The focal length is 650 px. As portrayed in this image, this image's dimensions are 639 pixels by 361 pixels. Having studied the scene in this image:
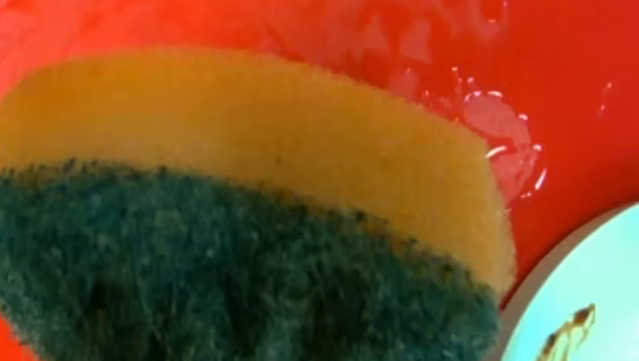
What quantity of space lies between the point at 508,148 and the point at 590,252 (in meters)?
0.06

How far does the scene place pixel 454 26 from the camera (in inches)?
9.14

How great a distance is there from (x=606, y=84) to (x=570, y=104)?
1.8 cm

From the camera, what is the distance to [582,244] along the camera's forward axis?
26.0 centimetres

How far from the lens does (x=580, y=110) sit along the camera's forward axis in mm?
264

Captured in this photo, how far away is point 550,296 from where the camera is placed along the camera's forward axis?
0.887 ft

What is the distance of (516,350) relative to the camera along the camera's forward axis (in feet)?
0.86

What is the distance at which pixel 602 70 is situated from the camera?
0.872 feet

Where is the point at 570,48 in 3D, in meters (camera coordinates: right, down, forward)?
(0.090, -0.048, 0.257)

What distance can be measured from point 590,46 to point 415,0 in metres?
0.08

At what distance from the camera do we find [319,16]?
20.8cm

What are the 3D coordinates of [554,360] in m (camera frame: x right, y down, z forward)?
(0.091, 0.071, 0.276)

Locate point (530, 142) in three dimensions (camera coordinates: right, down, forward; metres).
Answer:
(0.076, -0.014, 0.256)

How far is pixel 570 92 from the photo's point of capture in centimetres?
26.1

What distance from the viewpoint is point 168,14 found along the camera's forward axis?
0.19m
